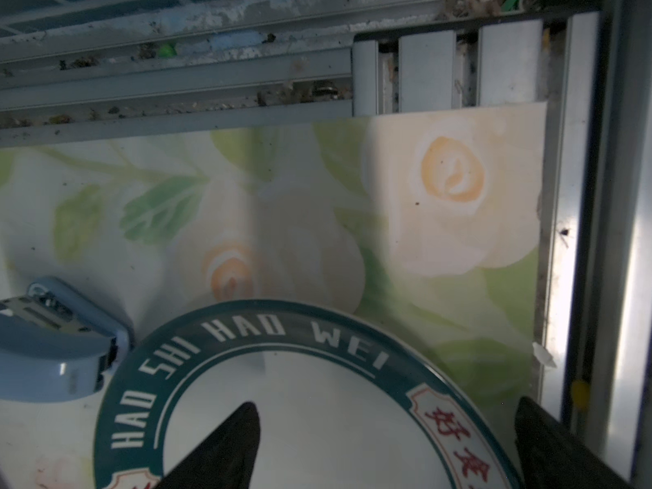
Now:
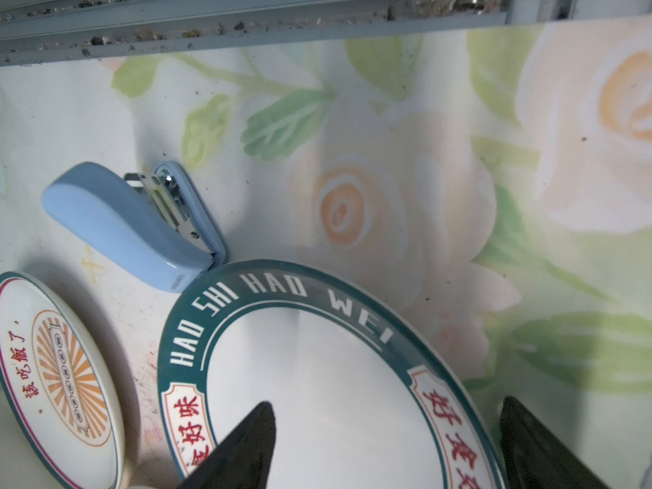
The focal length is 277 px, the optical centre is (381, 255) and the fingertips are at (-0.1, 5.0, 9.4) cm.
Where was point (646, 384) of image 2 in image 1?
[506, 392]
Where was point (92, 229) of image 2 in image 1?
out of view
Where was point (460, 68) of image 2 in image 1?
[313, 153]
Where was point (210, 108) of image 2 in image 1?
[81, 198]
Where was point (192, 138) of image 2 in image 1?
[64, 230]
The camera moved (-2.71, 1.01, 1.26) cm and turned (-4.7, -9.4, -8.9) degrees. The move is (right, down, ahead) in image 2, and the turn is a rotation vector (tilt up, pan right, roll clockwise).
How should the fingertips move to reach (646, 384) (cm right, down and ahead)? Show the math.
Match in image 1: (506, 392)
Lens distortion: small
Corrected for the turn = (506, 392) rotated by (4.7, 9.4, 8.9) degrees = (536, 397)
Shift in x = 536 - 646 = -110 px
Pixels from centre = 536 - 381 = 155 px
Depth = (focal length · move right - pixels from centre · move ahead) / shift = (277 · (-2.71) - 155 · 1.26) / (-110) = (-750.67 - 195.3) / (-110) = -945.97 / (-110) = 8.6 cm
Right of the camera ≈ 8.2 cm
Down from the camera ≈ 3.7 cm
From the fingertips = (right, down, depth) - fingertips = (8.2, 3.7, 8.6) - (-0.1, 5.0, 9.4) = (8.3, -1.3, -0.8) cm
Between the fingers? no
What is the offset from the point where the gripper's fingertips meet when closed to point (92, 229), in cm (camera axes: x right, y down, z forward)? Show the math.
Match in image 1: out of view, so can't triangulate
Estimated depth ≈ 11.1 cm
Right of the camera = (x - centre x) · depth / focal length = (92 - 381) · 11.1 / 277 = -11.6 cm
Down from the camera = (y - centre y) · depth / focal length = (229 - 255) · 11.1 / 277 = -1.0 cm
From the fingertips = (right, down, depth) - fingertips = (-11.6, -1.0, 11.1) - (-0.1, 5.0, 9.4) = (-11.5, -6.0, 1.7) cm
Between the fingers? no
